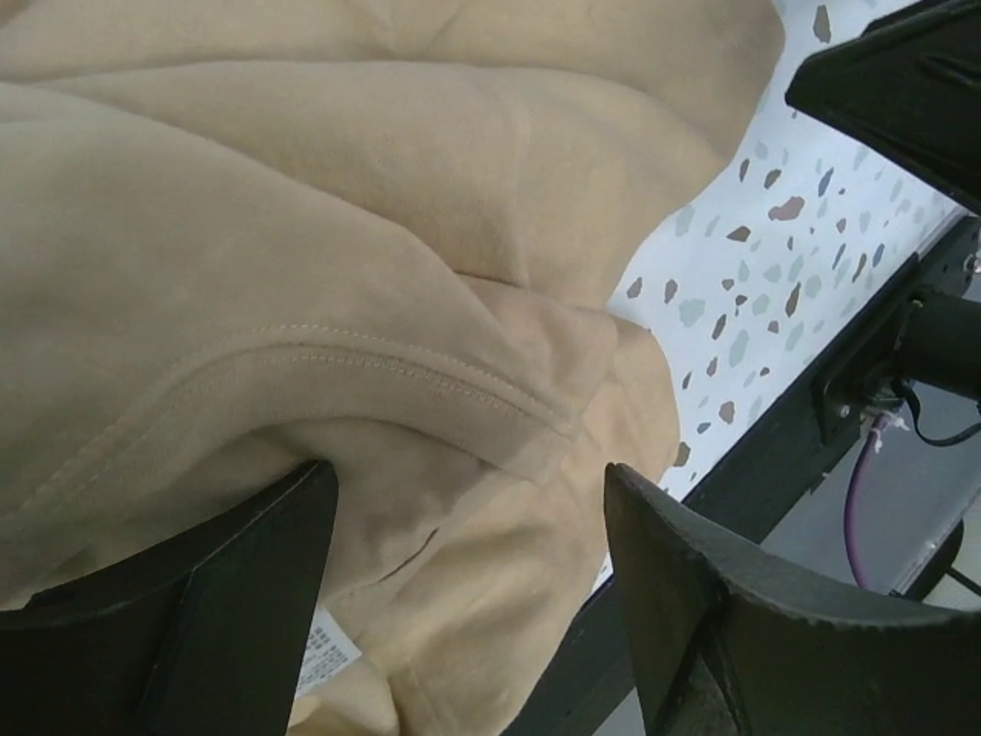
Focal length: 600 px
distance from camera to the tan cloth at (339,230) (millimetres): 117
TCP lateral offset to the tan cloth at (339,230) (millimetres): left 23
